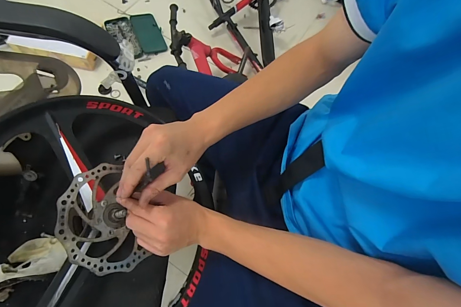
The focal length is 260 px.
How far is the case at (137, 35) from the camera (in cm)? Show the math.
Edge pixels: (105, 29), (155, 19)
Actual size ≈ 24.1 cm
Apparent size = √((155 - 105)² + (29 - 19)²) = 51 px
Depth = focal length · actual size / apparent size = 260 · 24.1 / 51 = 122.9 cm
